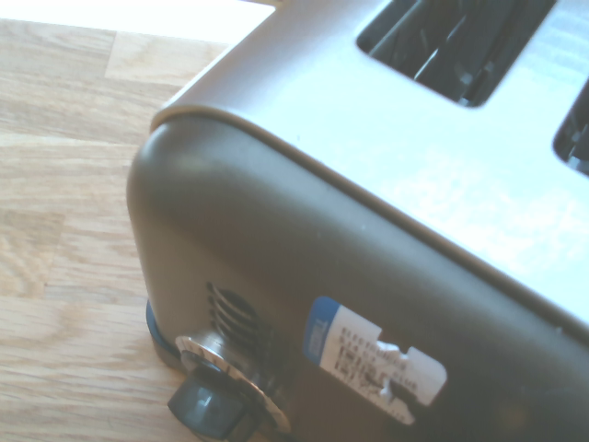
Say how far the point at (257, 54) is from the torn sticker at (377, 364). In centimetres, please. 8.6
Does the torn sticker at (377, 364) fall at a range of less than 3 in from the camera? no
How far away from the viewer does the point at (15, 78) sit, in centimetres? 36.0
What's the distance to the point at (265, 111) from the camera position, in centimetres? 13.6
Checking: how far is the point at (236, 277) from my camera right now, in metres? 0.142
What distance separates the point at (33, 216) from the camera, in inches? 12.4
